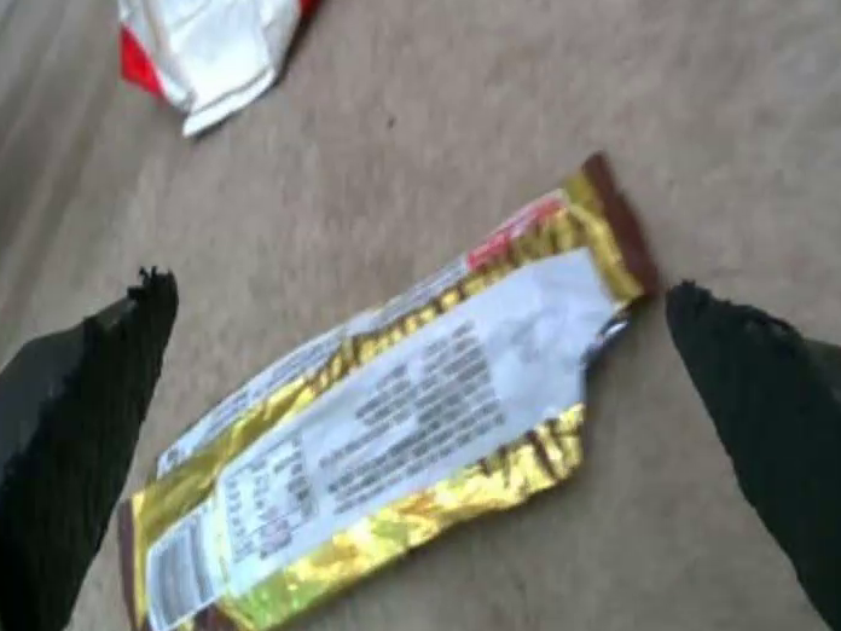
**Question:** From this photo, how wide is the wrapper near (429,414)?
**Answer:** 0.077 meters

**Question:** Tell me the distance from the viewpoint to the wrapper near (429,414).
**Answer:** 0.187 meters

**Question:** How far does the wrapper near (429,414) extend at its longest?
**Answer:** 0.212 meters

